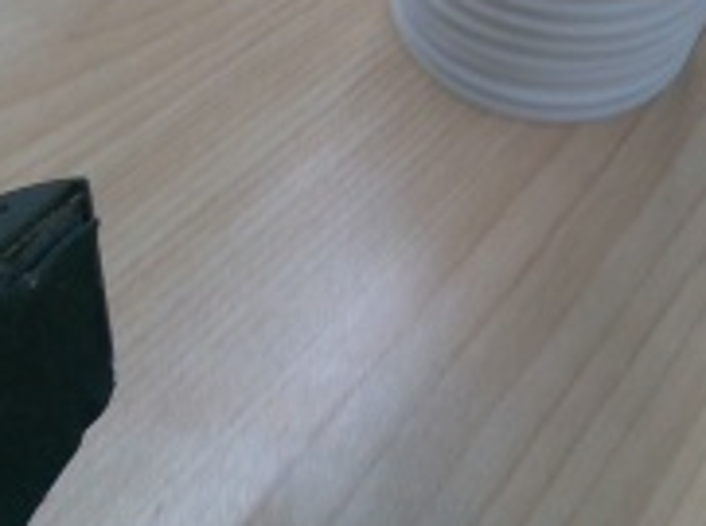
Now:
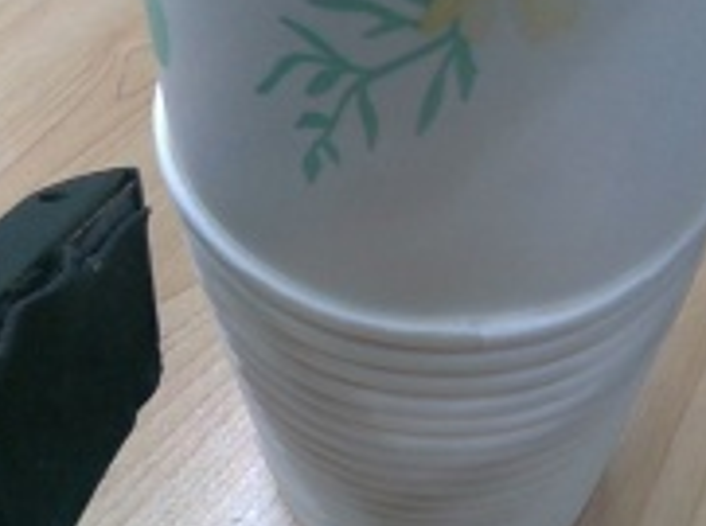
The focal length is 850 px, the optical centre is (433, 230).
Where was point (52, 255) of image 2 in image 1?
on the gripper
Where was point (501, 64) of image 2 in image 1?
moved
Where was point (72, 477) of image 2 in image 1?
on the gripper
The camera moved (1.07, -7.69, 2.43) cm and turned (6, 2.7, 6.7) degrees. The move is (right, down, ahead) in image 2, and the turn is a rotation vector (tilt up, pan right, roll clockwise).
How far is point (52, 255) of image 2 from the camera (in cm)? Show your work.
In image 1: it moves with the camera, so can't triangulate
Estimated depth ≈ 7.8 cm
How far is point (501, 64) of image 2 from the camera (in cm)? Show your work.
In image 1: it moved, so can't triangulate
Estimated depth ≈ 6.2 cm
